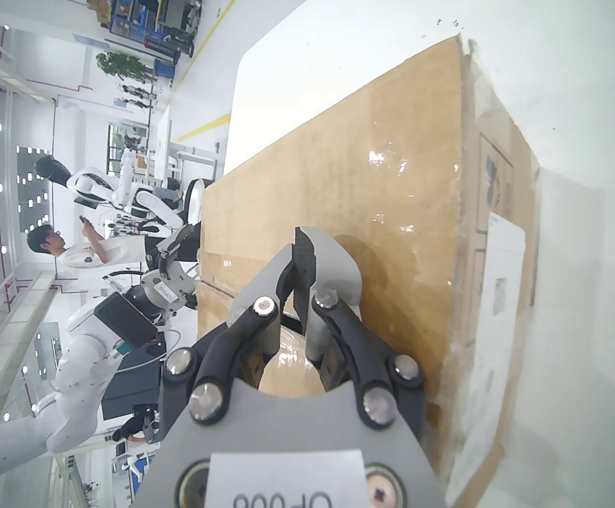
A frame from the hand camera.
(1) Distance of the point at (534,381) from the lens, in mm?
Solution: 157 mm
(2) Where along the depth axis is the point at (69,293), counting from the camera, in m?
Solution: 5.533 m
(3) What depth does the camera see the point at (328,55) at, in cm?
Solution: 34.2 cm
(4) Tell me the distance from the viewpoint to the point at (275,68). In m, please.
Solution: 0.480 m
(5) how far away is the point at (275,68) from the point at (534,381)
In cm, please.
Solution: 62.6 cm
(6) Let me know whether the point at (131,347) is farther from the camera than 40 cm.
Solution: no
